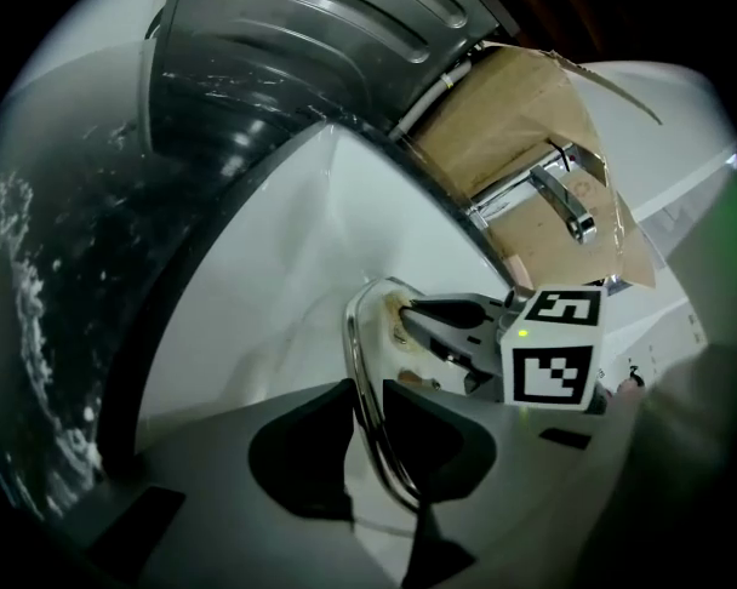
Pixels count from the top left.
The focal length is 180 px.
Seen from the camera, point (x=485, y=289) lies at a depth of 30.1 cm.
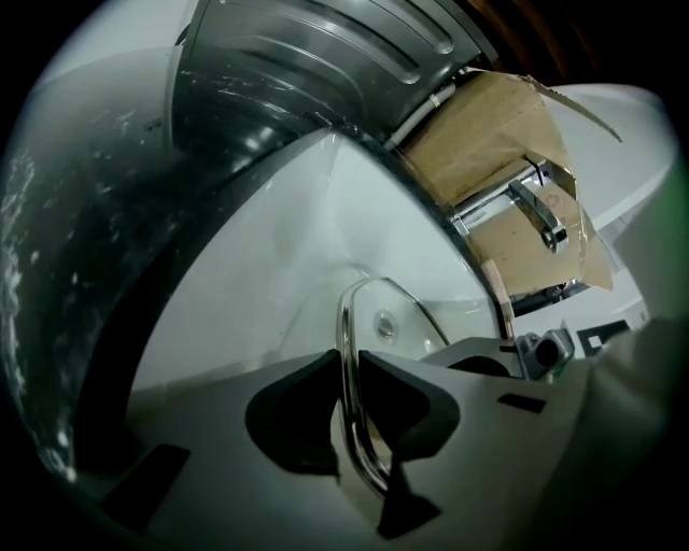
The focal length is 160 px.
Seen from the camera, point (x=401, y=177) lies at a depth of 14.9 cm.
